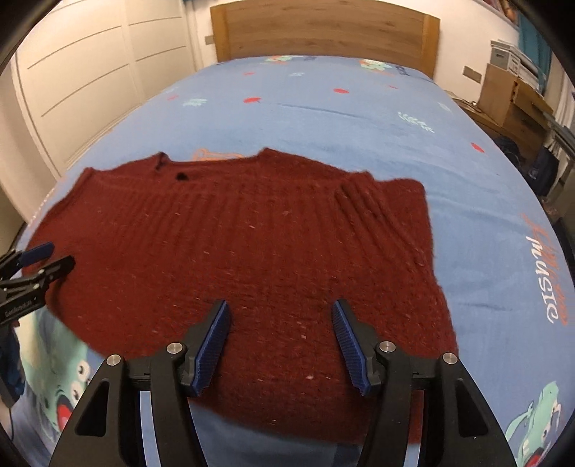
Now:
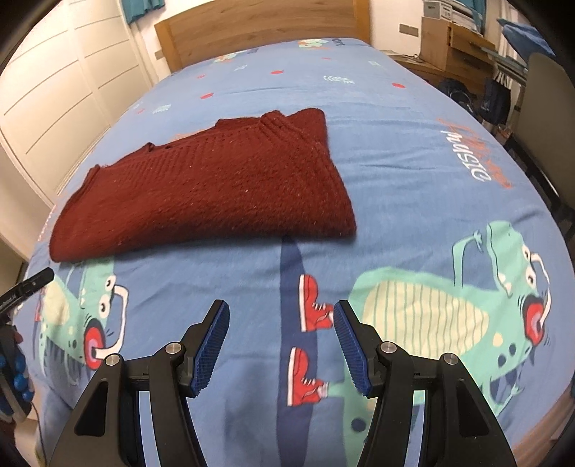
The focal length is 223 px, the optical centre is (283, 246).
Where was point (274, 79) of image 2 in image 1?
[339, 101]
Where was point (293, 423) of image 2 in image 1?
out of view
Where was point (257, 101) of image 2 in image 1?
[321, 127]
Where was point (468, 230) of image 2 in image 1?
[525, 401]
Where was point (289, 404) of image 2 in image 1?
out of view
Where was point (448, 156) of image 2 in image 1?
[532, 284]
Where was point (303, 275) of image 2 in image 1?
out of view
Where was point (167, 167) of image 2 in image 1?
[170, 231]
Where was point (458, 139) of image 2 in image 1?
[539, 252]
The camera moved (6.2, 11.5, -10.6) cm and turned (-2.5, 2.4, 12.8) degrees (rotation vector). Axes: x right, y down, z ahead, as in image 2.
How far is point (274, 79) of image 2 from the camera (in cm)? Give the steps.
Match in image 1: (339, 101)
Lens distortion: too large to triangulate
Depth ≈ 52.1 cm
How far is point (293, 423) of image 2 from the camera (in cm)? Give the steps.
Match in image 1: out of view, so can't triangulate
Depth ≈ 13.7 cm
